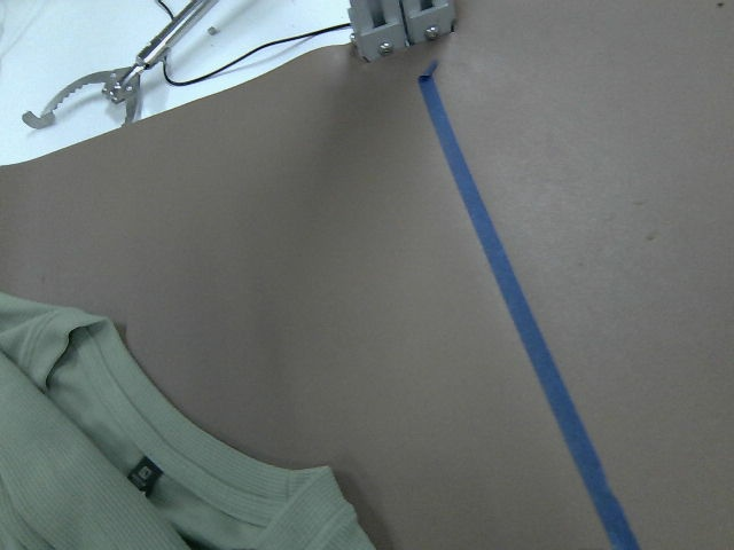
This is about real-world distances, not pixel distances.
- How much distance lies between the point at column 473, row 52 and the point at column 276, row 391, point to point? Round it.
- 25 cm.
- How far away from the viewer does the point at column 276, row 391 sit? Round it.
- 27 cm.
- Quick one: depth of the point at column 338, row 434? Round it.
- 26 cm.
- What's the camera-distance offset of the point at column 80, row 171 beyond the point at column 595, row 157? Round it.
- 9 cm.
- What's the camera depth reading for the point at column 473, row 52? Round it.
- 35 cm.
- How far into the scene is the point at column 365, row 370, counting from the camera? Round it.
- 27 cm.
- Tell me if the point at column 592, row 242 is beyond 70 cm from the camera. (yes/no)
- No.
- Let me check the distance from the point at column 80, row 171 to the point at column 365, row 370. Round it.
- 27 cm.
